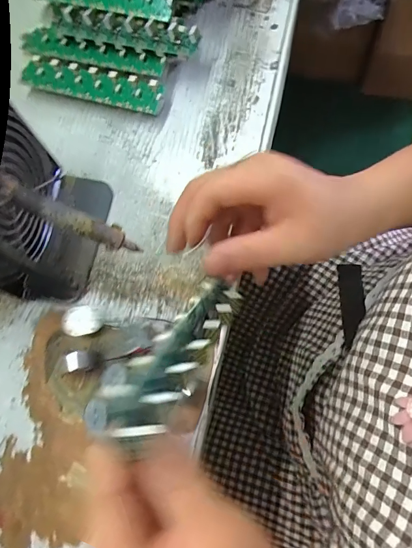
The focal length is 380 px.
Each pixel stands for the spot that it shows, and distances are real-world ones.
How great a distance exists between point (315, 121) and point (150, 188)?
119.7 centimetres

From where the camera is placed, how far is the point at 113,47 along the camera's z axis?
13.43 inches

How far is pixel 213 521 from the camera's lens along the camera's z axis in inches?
6.10

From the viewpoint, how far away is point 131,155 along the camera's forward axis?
0.336m

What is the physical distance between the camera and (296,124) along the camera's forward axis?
1.362 metres

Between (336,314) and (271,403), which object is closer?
(336,314)

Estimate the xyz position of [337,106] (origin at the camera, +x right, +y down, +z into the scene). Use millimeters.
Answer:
(439, -561, 1263)

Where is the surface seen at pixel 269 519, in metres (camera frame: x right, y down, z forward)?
(0.070, 0.273, 0.419)

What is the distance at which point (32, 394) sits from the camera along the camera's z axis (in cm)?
28.2

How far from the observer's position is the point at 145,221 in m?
0.313

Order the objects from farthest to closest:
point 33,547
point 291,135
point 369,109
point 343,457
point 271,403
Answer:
1. point 291,135
2. point 369,109
3. point 271,403
4. point 33,547
5. point 343,457

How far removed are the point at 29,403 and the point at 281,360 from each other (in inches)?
10.78

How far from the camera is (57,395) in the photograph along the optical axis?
0.921ft

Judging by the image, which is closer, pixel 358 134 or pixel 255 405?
pixel 255 405

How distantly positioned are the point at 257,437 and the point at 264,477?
42mm

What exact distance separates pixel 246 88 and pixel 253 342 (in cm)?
29.4

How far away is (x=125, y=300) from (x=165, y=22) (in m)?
0.251

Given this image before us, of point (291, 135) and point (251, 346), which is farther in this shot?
point (291, 135)

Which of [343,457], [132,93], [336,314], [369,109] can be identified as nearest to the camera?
[343,457]

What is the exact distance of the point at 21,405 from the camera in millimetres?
280

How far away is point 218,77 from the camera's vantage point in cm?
35.3

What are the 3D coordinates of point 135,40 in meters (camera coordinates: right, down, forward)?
(-0.063, -0.208, 0.336)

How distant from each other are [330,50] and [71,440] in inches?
45.19
